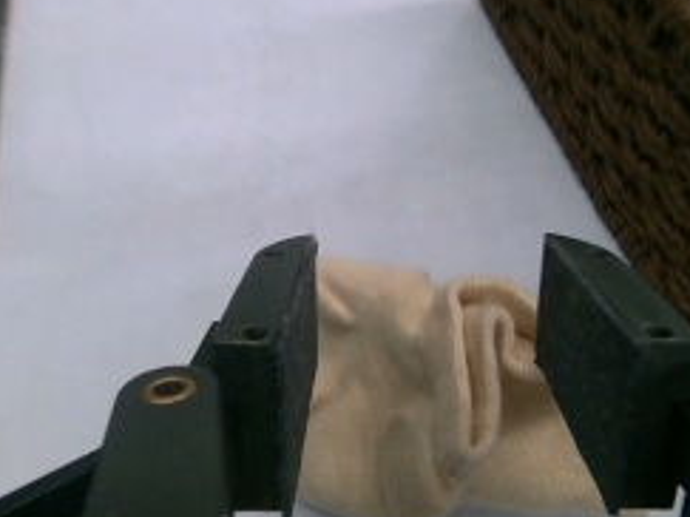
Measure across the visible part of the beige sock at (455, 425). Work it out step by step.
Real size: about 5.1 cm
Edge pixels: (448, 511), (469, 279)
Size in pixels = sqrt((469 - 448)^2 + (511 - 279)^2) = 233 px
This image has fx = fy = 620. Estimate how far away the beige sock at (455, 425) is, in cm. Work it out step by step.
Depth = focal length * real size / size in pixels = 620 * 5.1 / 233 = 13.6 cm
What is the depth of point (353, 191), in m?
0.217
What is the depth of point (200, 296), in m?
0.191
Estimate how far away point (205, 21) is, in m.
0.262
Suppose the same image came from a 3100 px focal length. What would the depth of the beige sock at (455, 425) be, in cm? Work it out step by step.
Depth = focal length * real size / size in pixels = 3100 * 5.1 / 233 = 67.9 cm
